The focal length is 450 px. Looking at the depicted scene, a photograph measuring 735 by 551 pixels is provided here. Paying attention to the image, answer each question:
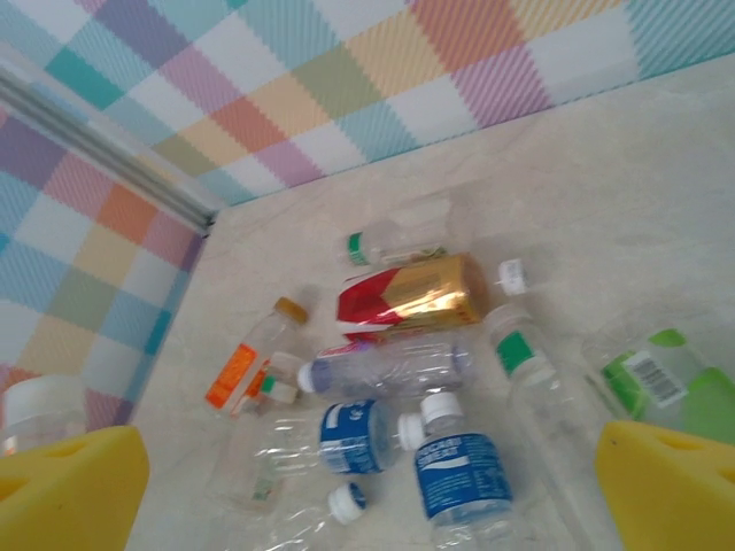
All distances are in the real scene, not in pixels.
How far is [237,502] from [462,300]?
330 millimetres

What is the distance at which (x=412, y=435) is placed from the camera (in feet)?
1.24

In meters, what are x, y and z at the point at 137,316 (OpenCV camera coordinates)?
(-0.411, 0.072, 0.820)

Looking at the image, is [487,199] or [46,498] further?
[487,199]

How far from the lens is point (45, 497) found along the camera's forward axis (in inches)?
2.58

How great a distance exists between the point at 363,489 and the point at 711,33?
1.707 ft

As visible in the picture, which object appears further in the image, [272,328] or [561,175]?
[272,328]

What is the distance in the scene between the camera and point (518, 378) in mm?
336

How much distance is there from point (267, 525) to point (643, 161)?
1.659 ft

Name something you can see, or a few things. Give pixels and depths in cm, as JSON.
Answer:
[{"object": "brown cap", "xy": [292, 310], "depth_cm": 54.6}]

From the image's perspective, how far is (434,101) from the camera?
543 mm

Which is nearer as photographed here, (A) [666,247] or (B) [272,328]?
(A) [666,247]

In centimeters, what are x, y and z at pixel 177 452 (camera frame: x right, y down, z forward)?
(-24.8, 23.7, 60.3)

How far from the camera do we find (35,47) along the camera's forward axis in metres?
0.62

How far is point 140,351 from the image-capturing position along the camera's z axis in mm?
820

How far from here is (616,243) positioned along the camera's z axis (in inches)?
15.02

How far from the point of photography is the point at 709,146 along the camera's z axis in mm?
374

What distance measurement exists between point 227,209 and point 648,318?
28.22 inches
